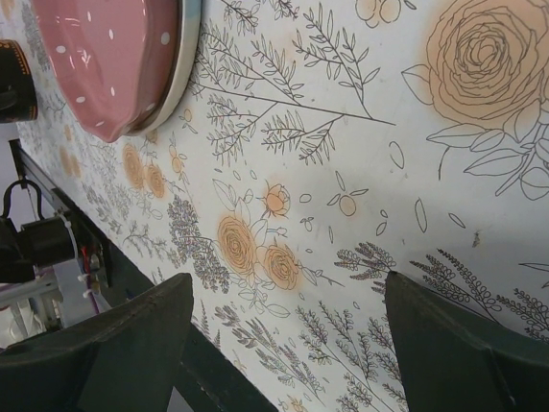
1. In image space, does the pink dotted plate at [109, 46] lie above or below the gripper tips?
The pink dotted plate at [109, 46] appears above the gripper tips in the frame.
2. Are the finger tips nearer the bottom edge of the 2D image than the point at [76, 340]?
No.
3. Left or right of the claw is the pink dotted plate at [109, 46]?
For the pink dotted plate at [109, 46], it's left.
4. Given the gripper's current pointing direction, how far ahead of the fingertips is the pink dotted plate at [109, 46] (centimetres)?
About 17cm.
